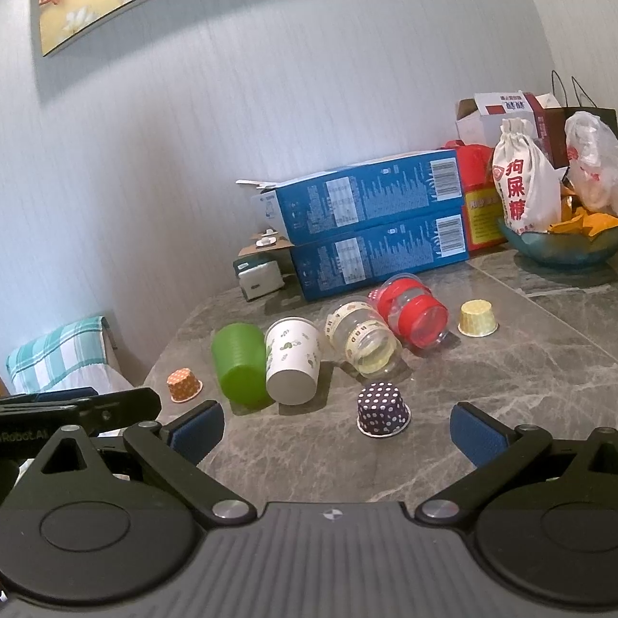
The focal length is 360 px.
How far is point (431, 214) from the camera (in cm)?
56.9
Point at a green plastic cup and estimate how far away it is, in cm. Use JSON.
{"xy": [241, 364], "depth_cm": 36.6}
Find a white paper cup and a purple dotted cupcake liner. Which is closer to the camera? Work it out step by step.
White paper cup: at (293, 364), depth: about 34.5 cm
Purple dotted cupcake liner: at (382, 410), depth: about 28.7 cm
Depths: 28.7 < 34.5
Closer to the camera: purple dotted cupcake liner
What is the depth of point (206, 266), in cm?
80.5
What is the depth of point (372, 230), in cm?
57.1
